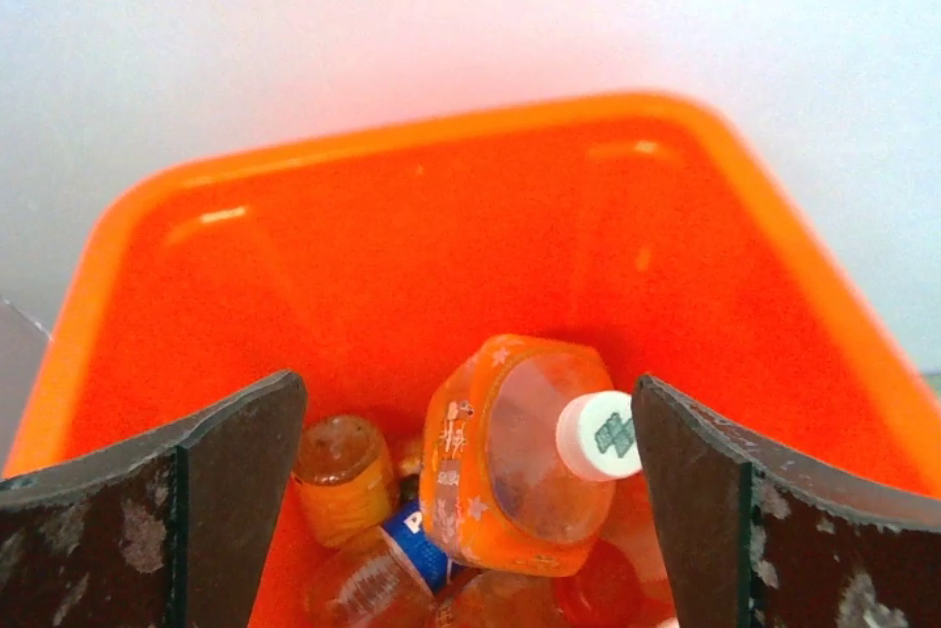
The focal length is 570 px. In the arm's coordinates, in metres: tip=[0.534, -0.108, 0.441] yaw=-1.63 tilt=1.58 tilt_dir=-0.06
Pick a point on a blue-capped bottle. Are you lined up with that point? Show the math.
Blue-capped bottle: at (412, 565)
Where the gripper would land if lowered vertically: (484, 518)
Error right in the image: about -0.048 m
Error up in the image: about 0.017 m, after correcting for the viewing angle (in raw pixels, the point is below the landing spot)
Image right, in the arm's axes = (cos(yaw), sin(yaw)) = (cos(-1.63), sin(-1.63)) = (-0.059, -0.998)
Image up, in the arm's axes = (-sin(yaw), cos(yaw)) = (0.998, -0.059)
Move = error right * image right + error up * image up = -0.048 * (-0.059, -0.998) + 0.017 * (0.998, -0.059) = (0.020, 0.047) m
Goal = tip + move = (0.534, -0.108) + (0.020, 0.047) = (0.554, -0.061) m
Length of the move = sqrt(0.020^2 + 0.047^2) = 0.051 m
Lined up (within 0.02 m)? 0.051 >= 0.02, so no
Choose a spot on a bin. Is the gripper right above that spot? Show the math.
Bin: at (582, 220)
Where the gripper would land if lowered vertically: (484, 518)
Error right in the image: about 0.054 m
Error up in the image: about 0.169 m
Image right, in the arm's axes = (cos(yaw), sin(yaw)) = (cos(-1.63), sin(-1.63)) = (-0.059, -0.998)
Image up, in the arm's axes = (-sin(yaw), cos(yaw)) = (0.998, -0.059)
Move = error right * image right + error up * image up = 0.054 * (-0.059, -0.998) + 0.169 * (0.998, -0.059) = (0.165, -0.064) m
Goal = tip + move = (0.534, -0.108) + (0.165, -0.064) = (0.699, -0.172) m
Length of the move = sqrt(0.165^2 + (-0.064)^2) = 0.177 m
Lined up (within 0.02 m)? 0.177 >= 0.02, so no
